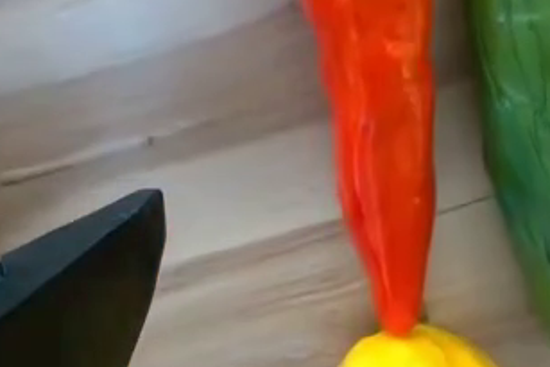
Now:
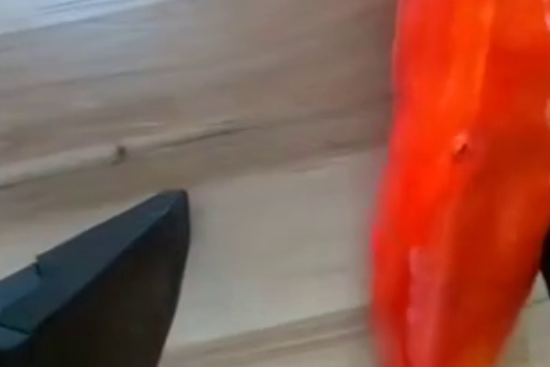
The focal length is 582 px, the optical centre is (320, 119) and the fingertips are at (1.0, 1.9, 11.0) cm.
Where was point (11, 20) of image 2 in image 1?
[85, 67]
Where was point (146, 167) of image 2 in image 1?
[167, 147]
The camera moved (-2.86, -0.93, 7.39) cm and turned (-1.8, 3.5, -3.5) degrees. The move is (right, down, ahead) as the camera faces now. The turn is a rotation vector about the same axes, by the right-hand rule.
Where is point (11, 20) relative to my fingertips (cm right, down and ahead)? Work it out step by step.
Same point in image 1: (85, 67)
Lens distortion: small
With the camera's turn undone = (85, 67) rotated by (1.8, -3.5, 3.5) degrees = (46, 31)
Parallax in x = 46 - 11 = 35 px
Pixels from centre = 46 - 320 = -274 px
Depth = (focal length × move right - pixels from centre × move ahead) / parallax = (582 × (-2.86) - (-274) × 7.39) / 35 = (-1664.52 - (-2024.86)) / 35 = 360.34 / 35 = 10.3 cm
Right of the camera = (x - centre x) × depth / focal length = (11 - 320) × 10.3 / 582 = -5.5 cm
Down from the camera = (y - centre y) × depth / focal length = (20 - 119) × 10.3 / 582 = -1.8 cm
Offset = (right, down, depth) - fingertips = (-5.5, -1.8, 10.3) - (1.0, 1.9, 11.0) = (-6.5, -3.7, -0.7) cm
Would the fingertips close on that exact spot? no
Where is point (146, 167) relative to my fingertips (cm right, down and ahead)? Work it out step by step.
Same point in image 1: (167, 147)
Lens distortion: small
With the camera's turn undone = (167, 147) rotated by (1.8, -3.5, 3.5) degrees = (128, 118)
Parallax in y = 118 - 167 = -49 px
Pixels from centre = 118 - 119 = -1 px
Depth = (focal length × move down - pixels from centre × move ahead) / parallax = (582 × (-0.93) - (-1) × 7.39) / (-49) = (-541.26 - (-7.39)) / (-49) = -533.87 / (-49) = 10.9 cm
Right of the camera = (x - centre x) × depth / focal length = (146 - 320) × 10.9 / 582 = -3.3 cm
Down from the camera = (y - centre y) × depth / focal length = (167 - 119) × 10.9 / 582 = 0.9 cm
Offset = (right, down, depth) - fingertips = (-3.3, 0.9, 10.9) - (1.0, 1.9, 11.0) = (-4.3, -1.0, -0.1) cm
Would the fingertips close on that exact spot? maybe
